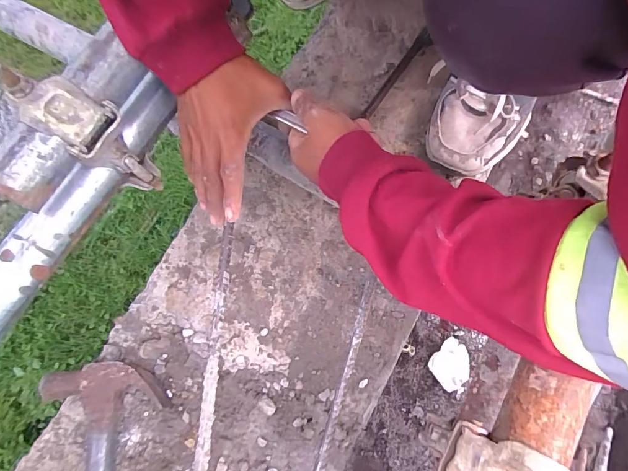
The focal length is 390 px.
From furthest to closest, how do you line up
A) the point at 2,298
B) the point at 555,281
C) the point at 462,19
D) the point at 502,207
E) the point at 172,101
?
the point at 172,101 → the point at 2,298 → the point at 502,207 → the point at 555,281 → the point at 462,19

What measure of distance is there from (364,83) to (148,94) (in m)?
0.26

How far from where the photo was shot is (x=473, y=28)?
0.16m

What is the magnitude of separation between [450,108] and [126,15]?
13.14 inches

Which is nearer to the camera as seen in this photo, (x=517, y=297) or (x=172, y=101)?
(x=517, y=297)

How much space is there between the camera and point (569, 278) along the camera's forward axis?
0.593ft

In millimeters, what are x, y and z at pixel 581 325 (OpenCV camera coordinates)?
(124, 42, 175)

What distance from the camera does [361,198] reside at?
273 millimetres

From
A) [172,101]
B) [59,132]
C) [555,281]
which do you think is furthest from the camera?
[172,101]

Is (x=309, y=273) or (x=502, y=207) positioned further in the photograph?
(x=309, y=273)

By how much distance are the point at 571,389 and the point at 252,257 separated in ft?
1.12

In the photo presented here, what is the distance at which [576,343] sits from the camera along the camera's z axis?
183mm

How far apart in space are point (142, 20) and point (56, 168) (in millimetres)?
138

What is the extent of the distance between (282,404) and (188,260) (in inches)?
7.79

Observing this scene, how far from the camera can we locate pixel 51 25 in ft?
1.67

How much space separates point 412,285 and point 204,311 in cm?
27.4

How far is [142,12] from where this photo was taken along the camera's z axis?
318 mm

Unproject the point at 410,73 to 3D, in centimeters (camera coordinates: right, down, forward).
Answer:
(12.7, -21.3, 50.9)

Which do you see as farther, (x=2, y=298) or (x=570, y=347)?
(x=2, y=298)

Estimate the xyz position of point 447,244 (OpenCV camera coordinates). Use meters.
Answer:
(0.078, 0.005, 0.225)

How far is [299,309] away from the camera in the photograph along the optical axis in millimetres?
449

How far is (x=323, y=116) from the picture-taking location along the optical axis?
303 mm

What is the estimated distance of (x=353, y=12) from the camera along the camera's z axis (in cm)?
54.4
